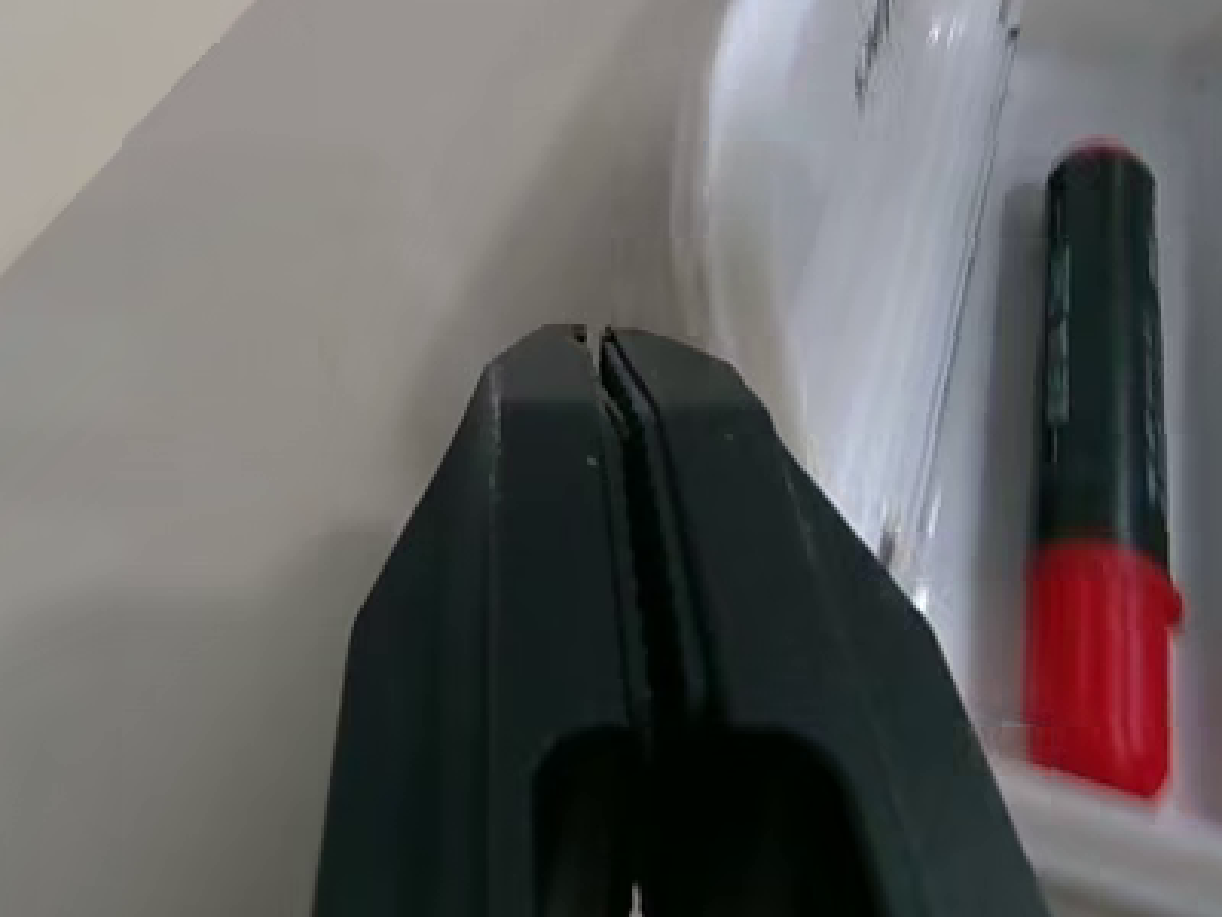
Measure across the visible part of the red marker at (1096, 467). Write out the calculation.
Actual span ~ 1.6 cm
Edges: (1040, 465), (1165, 470)
Span in pixels = sqrt((1165 - 1040)**2 + (470 - 465)**2) = 125 px
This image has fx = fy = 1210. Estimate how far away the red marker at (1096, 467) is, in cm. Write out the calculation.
Distance from the camera = focal length * actual span / span in pixels = 1210 * 1.6 / 125 = 15.5 cm
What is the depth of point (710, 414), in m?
0.07
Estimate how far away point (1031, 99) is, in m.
0.22
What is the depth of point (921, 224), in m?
0.18
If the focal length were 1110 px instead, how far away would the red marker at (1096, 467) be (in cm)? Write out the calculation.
Distance from the camera = focal length * actual span / span in pixels = 1110 * 1.6 / 125 = 14.2 cm
